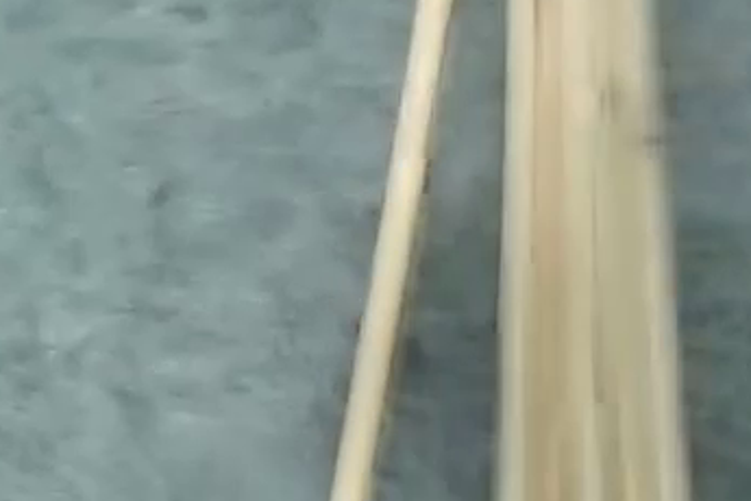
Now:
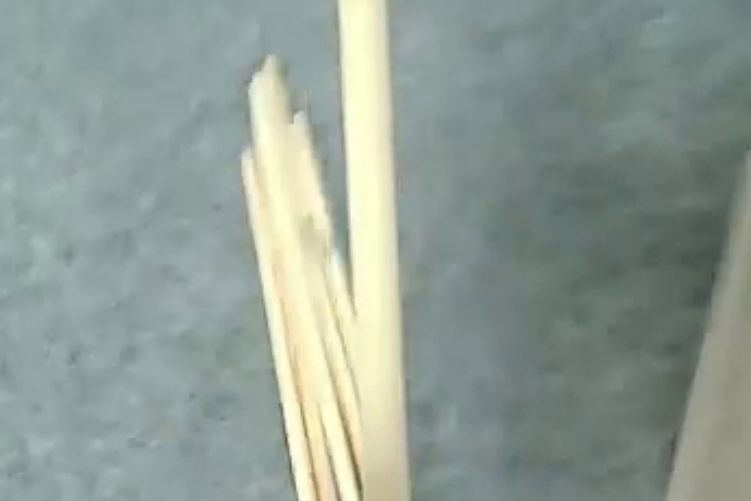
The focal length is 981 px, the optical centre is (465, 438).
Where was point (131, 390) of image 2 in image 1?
[248, 271]
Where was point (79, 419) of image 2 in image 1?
[143, 294]
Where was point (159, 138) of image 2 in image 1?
out of view
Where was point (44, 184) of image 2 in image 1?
out of view
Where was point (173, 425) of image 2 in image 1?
[307, 356]
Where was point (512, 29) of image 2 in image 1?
out of view
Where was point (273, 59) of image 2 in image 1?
out of view
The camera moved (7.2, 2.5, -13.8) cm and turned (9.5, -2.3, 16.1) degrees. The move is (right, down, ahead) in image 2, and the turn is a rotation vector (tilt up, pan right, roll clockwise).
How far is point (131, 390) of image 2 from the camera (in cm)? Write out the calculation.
Match in image 1: (248, 271)
Lens distortion: small
With the camera's turn undone = (248, 271) rotated by (-9.5, 2.3, -16.1) degrees = (276, 494)
Parallax in x = 276 - 131 = 145 px
Pixels from centre = 276 - 465 = -189 px
Depth = (focal length * move right - pixels from centre * move ahead) / parallax = (981 * 7.2 - (-189) * (-13.8)) / 145 = (7063.2 - 2608.2) / 145 = 4455 / 145 = 30.7 cm
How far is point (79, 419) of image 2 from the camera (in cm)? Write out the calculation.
Match in image 1: (143, 294)
Lens distortion: small
With the camera's turn undone = (143, 294) rotated by (-9.5, 2.3, -16.1) degrees = (182, 544)
Parallax in y = 544 - 419 = 125 px
Pixels from centre = 544 - 438 = 106 px
Depth = (focal length * move down - pixels from centre * move ahead) / parallax = (981 * 2.5 - 106 * (-13.8)) / 125 = (2452.5 - (-1462.8)) / 125 = 3915.3 / 125 = 31.3 cm
